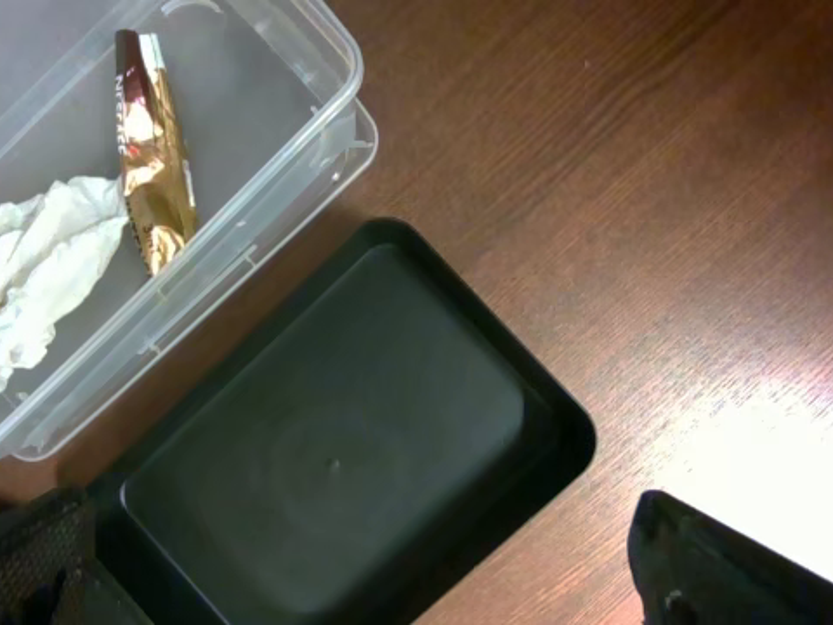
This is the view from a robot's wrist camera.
Operator: Assuming x increases rightward, does the gold-brown wrapper have a smaller x-coordinate than the image's centre pixel?
Robot: Yes
Operator: If a tool sits on the left side of the gold-brown wrapper in the camera's view and pushes it sideways, will the gold-brown wrapper move away from the gripper?
Robot: No
